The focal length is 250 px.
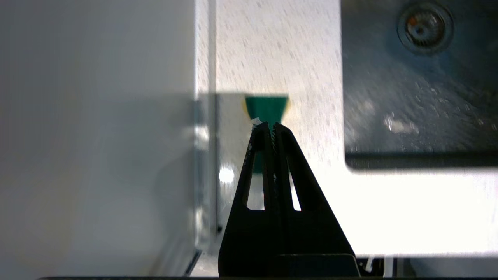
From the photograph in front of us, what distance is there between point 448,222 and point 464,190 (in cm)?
4.2

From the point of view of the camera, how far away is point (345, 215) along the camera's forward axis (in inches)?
11.71

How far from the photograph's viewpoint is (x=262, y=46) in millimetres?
322

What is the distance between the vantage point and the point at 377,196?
11.68 inches

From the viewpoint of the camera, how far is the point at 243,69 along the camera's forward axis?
1.049ft

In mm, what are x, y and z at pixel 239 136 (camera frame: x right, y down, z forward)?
(-12, -8, 309)

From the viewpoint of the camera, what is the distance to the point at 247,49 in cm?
32.3

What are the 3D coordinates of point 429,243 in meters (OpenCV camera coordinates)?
(0.211, 0.117, 0.295)

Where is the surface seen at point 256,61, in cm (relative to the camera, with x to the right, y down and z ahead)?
(0.8, -10.4, 32.0)

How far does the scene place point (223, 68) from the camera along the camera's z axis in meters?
0.32

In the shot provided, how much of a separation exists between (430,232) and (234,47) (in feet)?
1.07

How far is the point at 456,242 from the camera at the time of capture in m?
0.29

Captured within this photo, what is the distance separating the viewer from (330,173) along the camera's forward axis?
0.30m

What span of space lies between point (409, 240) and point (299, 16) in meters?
0.30

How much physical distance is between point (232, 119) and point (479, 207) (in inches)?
12.15

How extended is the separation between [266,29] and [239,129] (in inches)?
5.29

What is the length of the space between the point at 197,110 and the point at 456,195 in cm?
31.5

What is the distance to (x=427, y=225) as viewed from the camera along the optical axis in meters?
0.30
